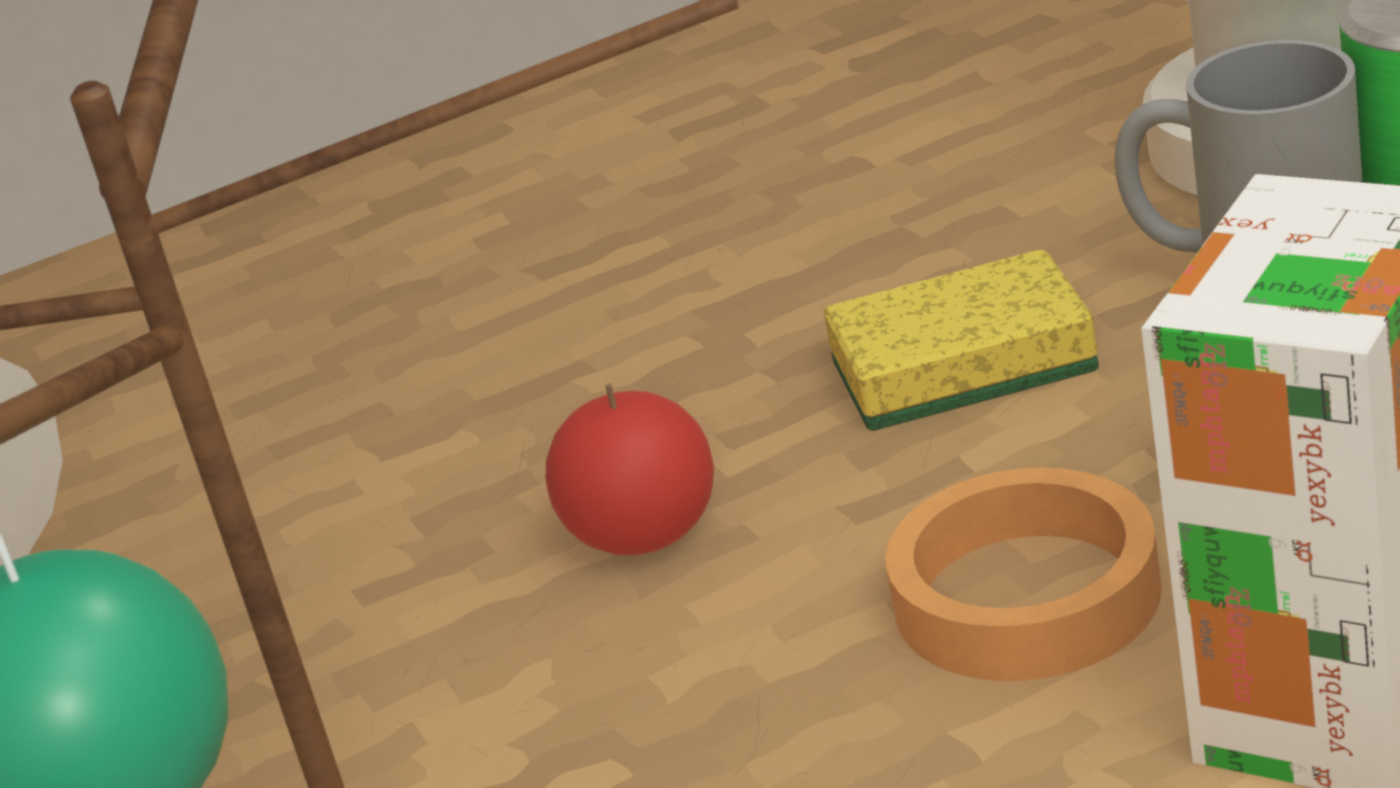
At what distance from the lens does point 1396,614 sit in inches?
30.84

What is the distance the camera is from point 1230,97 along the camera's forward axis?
1064 mm

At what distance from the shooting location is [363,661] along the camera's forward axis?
98.4cm

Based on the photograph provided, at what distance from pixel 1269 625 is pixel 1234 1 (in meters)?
0.411

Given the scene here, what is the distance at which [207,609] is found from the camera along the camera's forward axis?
1035 mm

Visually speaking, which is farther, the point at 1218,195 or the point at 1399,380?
the point at 1218,195

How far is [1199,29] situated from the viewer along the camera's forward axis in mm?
1151

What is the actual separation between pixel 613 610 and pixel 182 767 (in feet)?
1.456

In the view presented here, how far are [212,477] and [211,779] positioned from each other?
0.948 feet

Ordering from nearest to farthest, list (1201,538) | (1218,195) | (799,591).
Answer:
(1201,538) < (799,591) < (1218,195)

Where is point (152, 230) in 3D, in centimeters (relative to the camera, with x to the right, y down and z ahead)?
(-13.6, -4.1, 64.4)

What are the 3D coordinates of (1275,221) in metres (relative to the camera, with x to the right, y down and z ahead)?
(0.177, -0.053, 0.797)

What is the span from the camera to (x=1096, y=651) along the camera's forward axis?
897 mm

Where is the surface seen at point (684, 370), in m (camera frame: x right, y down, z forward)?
(-0.007, -0.010, 1.124)

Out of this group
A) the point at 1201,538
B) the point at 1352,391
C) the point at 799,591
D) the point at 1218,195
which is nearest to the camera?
the point at 1352,391

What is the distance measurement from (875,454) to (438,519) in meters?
0.180

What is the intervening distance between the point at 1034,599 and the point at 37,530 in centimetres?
35.0

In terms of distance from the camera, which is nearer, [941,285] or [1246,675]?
[1246,675]

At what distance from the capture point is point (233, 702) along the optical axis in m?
0.977

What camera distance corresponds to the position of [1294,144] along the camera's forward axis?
39.72 inches

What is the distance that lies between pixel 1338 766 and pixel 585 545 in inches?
12.87

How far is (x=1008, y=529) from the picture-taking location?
0.969 m
